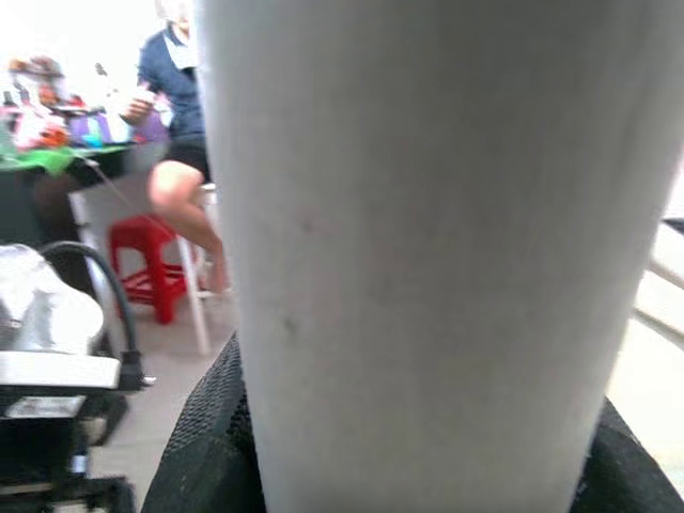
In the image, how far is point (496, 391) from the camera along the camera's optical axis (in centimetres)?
5.3

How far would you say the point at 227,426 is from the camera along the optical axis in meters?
0.061

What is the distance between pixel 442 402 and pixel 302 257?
0.082ft

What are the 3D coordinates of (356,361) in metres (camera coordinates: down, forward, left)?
(0.013, 0.053, -0.002)

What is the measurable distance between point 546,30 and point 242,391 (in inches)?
2.36

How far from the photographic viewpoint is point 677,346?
27.4 centimetres

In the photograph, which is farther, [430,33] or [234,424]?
[234,424]

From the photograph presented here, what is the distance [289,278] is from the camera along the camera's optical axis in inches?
2.09

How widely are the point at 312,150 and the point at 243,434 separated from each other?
0.135ft

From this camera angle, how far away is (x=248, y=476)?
60 mm

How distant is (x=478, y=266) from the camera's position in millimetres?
48

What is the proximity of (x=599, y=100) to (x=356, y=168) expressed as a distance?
0.025 metres

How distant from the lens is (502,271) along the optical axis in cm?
4.8

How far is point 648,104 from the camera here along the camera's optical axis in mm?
45

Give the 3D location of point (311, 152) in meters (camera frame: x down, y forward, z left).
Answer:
(-0.011, 0.047, 0.003)

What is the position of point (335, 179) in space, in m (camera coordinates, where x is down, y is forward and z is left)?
(-0.008, 0.047, 0.001)

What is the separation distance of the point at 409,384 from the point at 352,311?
0.47 inches

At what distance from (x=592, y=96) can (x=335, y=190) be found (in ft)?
0.091

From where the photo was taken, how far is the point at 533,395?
0.178ft
